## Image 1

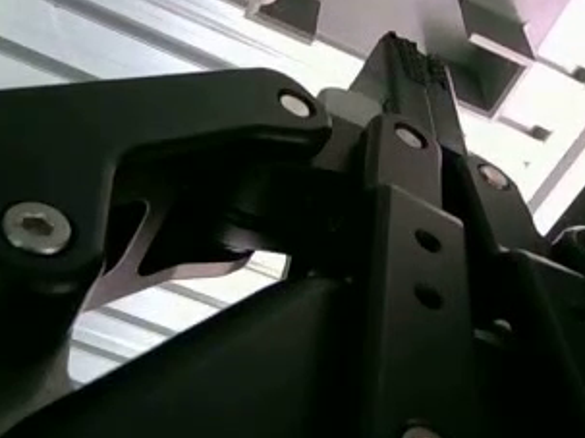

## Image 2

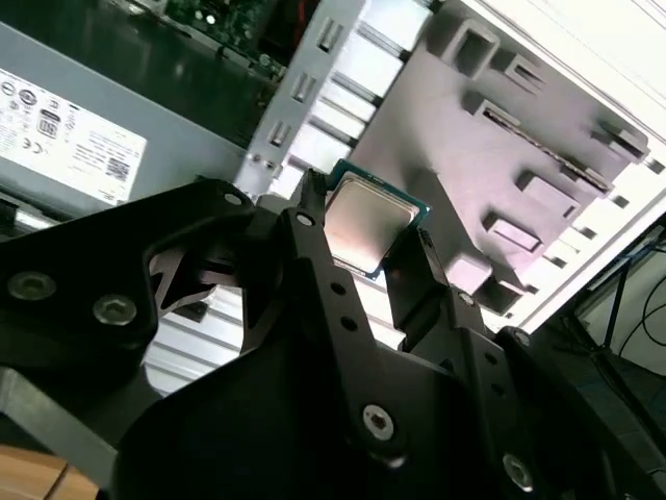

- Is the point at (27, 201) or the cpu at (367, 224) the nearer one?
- the cpu at (367, 224)
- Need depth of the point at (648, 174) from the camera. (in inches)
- 14.6 inches
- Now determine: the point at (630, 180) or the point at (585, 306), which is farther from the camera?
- the point at (585, 306)
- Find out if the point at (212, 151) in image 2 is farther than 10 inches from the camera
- no
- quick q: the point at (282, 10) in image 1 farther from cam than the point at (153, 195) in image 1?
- yes
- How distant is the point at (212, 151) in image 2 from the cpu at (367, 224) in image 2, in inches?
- 3.7 inches
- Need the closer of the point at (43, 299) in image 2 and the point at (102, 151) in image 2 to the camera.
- the point at (43, 299) in image 2
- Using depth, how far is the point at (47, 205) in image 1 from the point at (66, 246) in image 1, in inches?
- 0.2 inches
